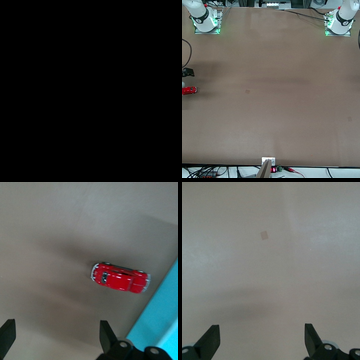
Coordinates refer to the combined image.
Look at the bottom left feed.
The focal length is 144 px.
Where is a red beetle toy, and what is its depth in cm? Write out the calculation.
Pixel: (120, 278)
Endpoints: (91, 271), (148, 285)
Size in pixels = √((148 − 91)² + (285 − 271)²) = 59 px
Real size ≈ 11.4 cm
Depth = focal length × real size ÷ size in pixels = 144 × 11.4 ÷ 59 = 27.8 cm
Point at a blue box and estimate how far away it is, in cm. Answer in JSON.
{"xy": [168, 319], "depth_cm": 22.5}
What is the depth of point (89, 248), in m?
0.30
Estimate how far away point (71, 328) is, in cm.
37.2
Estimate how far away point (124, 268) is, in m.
0.29
